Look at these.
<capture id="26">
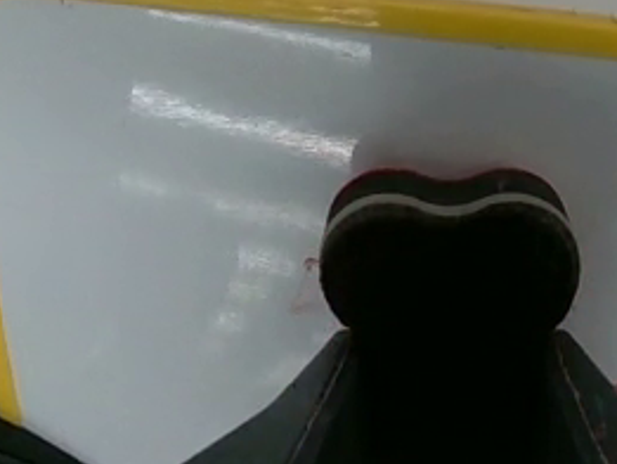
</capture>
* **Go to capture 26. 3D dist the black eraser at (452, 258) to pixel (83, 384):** 10.6 cm.
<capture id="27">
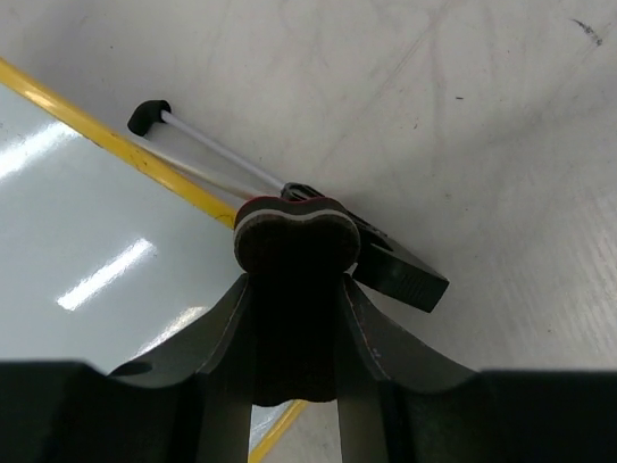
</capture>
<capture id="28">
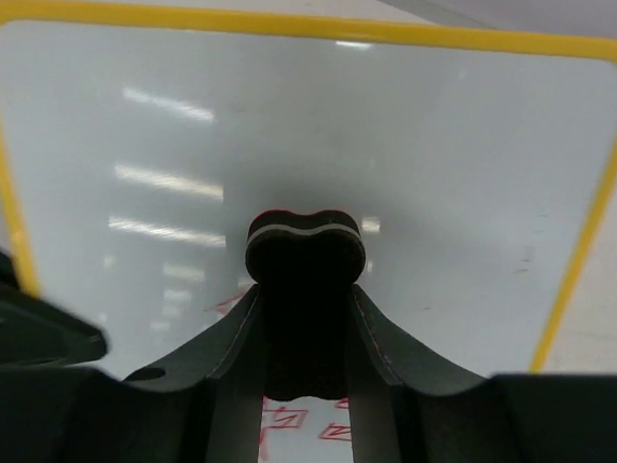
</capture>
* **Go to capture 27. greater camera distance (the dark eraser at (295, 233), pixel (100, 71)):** Pixel (100, 71).
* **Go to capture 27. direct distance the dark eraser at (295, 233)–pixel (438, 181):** 6.8 cm.
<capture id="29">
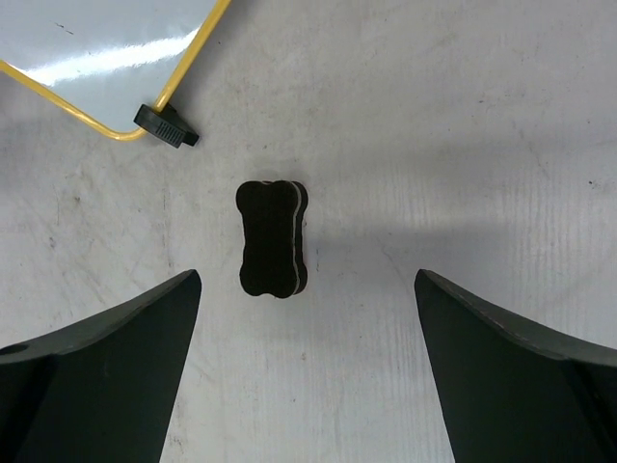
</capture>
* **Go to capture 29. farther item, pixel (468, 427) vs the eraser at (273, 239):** The eraser at (273, 239).
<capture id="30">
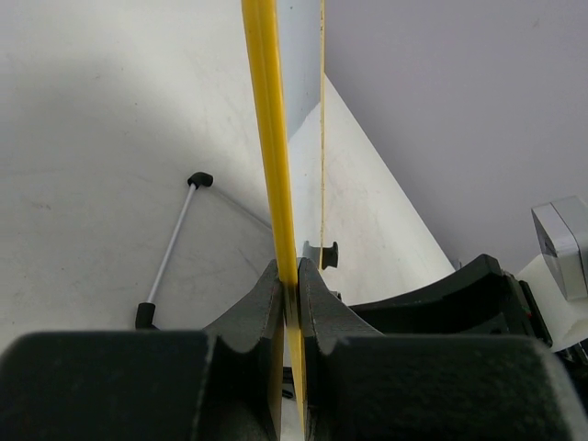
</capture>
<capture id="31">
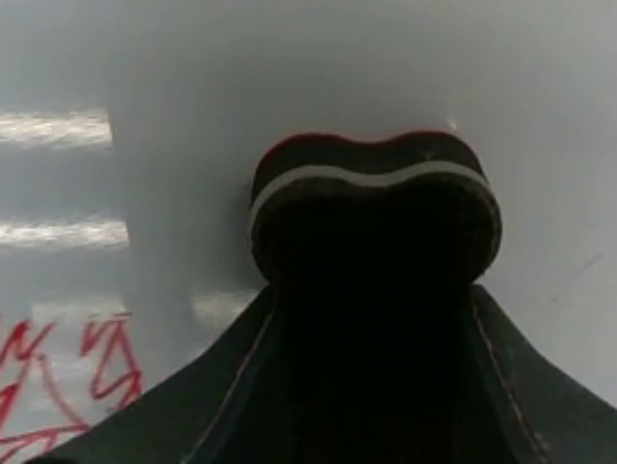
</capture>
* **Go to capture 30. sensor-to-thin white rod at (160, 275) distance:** 25.6 cm.
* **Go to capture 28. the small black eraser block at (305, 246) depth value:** 13.7 cm.
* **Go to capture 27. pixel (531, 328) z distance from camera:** 15.7 cm.
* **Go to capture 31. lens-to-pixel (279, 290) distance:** 13.9 cm.
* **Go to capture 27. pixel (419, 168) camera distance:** 17.7 cm.
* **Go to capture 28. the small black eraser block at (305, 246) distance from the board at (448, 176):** 6.2 cm.
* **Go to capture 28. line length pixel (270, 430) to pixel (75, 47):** 17.9 cm.
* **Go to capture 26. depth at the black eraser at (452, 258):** 13.5 cm.
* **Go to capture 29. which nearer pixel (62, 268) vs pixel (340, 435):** Pixel (340, 435).
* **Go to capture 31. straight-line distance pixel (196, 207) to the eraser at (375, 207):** 3.6 cm.
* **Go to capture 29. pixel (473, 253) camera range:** 20.3 cm.
